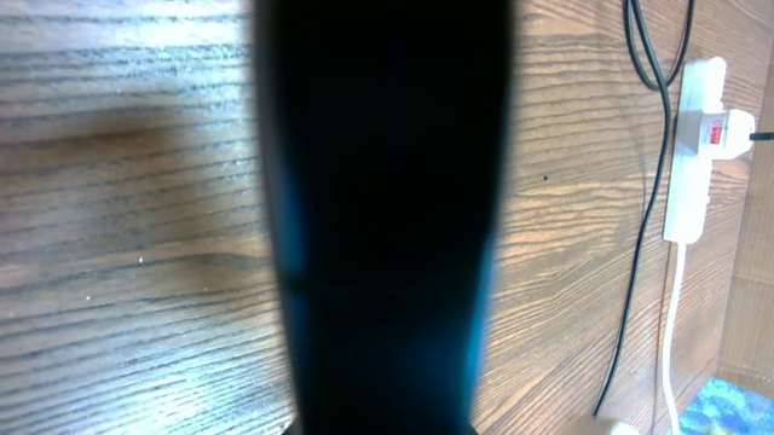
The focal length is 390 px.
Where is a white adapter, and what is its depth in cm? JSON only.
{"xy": [716, 128], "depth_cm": 40.3}
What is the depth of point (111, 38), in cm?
12.7
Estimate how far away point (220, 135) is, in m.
0.153
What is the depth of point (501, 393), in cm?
30.0
